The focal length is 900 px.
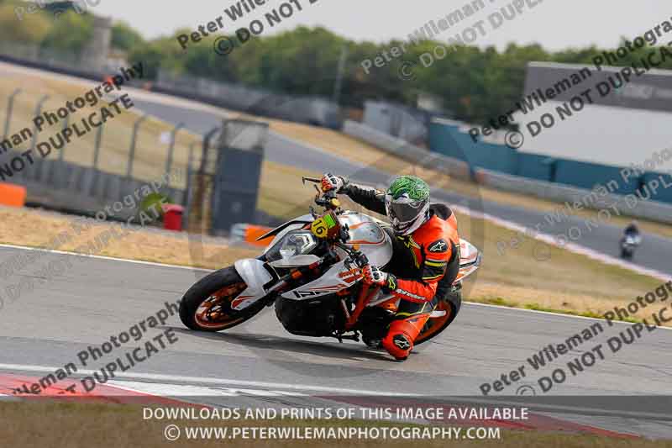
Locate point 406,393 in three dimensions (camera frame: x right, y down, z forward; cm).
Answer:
(54, 130, 692)

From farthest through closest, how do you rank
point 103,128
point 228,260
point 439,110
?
point 439,110
point 103,128
point 228,260

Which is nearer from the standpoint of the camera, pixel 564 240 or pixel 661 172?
pixel 564 240

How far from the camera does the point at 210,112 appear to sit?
5594 cm

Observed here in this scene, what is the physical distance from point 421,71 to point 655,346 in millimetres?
67164

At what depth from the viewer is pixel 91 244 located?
14039 mm

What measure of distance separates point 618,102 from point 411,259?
1554 inches

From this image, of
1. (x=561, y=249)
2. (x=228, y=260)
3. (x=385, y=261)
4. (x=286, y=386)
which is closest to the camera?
(x=286, y=386)

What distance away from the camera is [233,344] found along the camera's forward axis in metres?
7.57

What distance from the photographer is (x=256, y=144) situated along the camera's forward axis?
2180 cm

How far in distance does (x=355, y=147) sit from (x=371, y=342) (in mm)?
43528

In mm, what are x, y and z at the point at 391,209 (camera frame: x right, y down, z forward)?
(469, -120, 7586)

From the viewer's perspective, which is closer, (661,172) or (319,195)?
(319,195)

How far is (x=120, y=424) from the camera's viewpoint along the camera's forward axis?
200 inches

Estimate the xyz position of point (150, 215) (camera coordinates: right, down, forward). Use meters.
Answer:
(-4.34, -0.20, 21.17)

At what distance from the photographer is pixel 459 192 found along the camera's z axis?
45.8 ft

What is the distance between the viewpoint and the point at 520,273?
23688 millimetres

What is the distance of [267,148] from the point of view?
44438 mm

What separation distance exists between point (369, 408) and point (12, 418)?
2454 mm

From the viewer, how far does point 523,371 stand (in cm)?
835

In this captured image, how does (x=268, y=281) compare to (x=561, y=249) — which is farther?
(x=561, y=249)

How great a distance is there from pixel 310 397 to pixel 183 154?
3373 centimetres

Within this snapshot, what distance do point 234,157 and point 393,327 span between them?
45.0 feet
